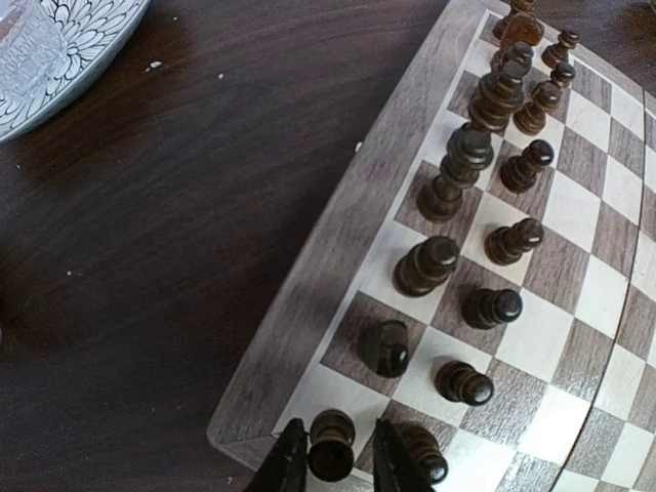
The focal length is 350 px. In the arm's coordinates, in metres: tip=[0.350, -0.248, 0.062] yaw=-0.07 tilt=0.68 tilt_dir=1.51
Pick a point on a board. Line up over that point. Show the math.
Board: at (568, 422)
Going straight down, the gripper lands at: (341, 434)
Offset right in the picture ≈ 0.098 m
Offset up in the picture ≈ -0.012 m (as if seen from straight overhead; perspective puts the point's pixel above the landing spot)
Picture right, in the arm's axes = (cos(yaw), sin(yaw)) = (cos(-0.07), sin(-0.07)) = (0.998, -0.070)
Picture up, in the arm's axes = (-sin(yaw), cos(yaw)) = (0.070, 0.998)
Move = offset right × picture right + offset up × picture up = 0.098 × (0.998, -0.070) + (-0.012) × (0.070, 0.998) = (0.097, -0.019) m
Target = tip + move = (0.350, -0.248) + (0.097, -0.019) = (0.447, -0.267) m
Length of the move = √(0.097² + (-0.019)²) = 0.099 m
Lined up already (within 0.02 m)? 0.099 ≥ 0.02, so no
